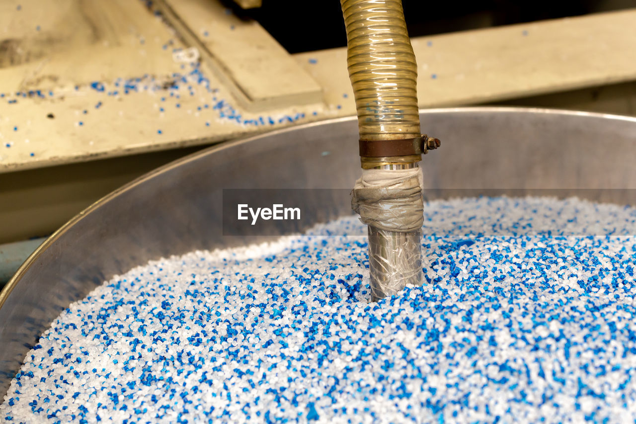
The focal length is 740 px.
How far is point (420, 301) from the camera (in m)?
0.577
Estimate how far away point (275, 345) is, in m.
0.578
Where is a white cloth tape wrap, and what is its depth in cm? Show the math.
Pixel: (390, 199)
Opposite edges: (353, 190), (423, 207)
Size in pixels = sqrt((423 - 353)^2 + (207 - 190)^2) = 72 px
Real size: about 5.6 cm
Distance from the camera = focal length * real size / size in pixels = 740 * 5.6 / 72 = 57.6 cm
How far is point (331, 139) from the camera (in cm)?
79.3
